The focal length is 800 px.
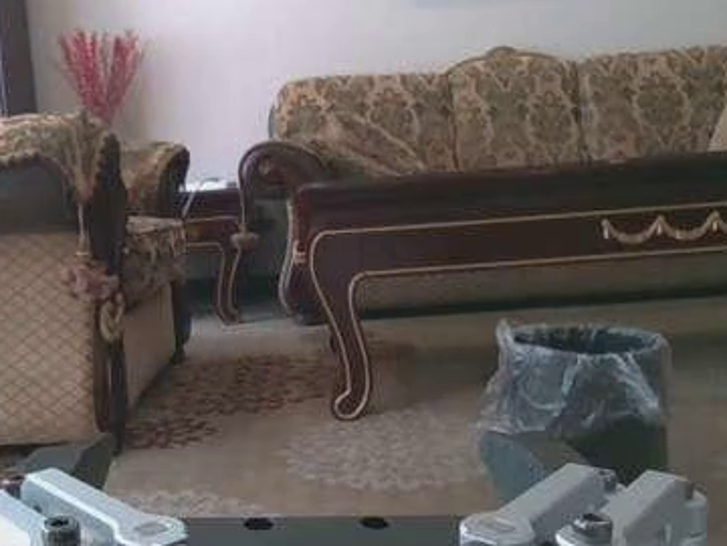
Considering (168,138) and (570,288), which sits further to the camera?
(168,138)

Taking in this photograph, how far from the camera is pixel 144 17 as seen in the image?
354.3 cm

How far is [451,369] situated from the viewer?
2.093 metres

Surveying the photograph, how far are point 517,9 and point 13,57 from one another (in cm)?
224.2

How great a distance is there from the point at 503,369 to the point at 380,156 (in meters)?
1.856

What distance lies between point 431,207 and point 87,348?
740 millimetres

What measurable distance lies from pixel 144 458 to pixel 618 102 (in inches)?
102.52

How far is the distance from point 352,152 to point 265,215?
0.525 m

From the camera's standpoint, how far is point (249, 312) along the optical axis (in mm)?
3141

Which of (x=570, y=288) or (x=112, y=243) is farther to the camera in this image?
(x=570, y=288)

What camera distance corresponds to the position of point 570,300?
9.440 feet

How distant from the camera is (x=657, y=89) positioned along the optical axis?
339.2 cm

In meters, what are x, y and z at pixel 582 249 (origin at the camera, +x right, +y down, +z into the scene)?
(0.431, -0.047, 1.657)

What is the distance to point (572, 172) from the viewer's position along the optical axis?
1604 millimetres

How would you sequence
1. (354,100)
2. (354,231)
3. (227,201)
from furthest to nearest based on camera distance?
1. (354,100)
2. (227,201)
3. (354,231)

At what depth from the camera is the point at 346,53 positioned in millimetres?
3626

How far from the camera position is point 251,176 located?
108.64 inches

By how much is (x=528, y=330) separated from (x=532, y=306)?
165.2 centimetres

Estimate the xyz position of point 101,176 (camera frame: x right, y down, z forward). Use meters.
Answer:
(-0.473, -0.174, 1.394)

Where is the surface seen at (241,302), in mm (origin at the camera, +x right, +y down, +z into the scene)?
(-531, 127, 3413)

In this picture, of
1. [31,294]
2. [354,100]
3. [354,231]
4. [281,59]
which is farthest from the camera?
[281,59]

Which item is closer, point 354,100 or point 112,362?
point 112,362

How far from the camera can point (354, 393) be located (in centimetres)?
170.0
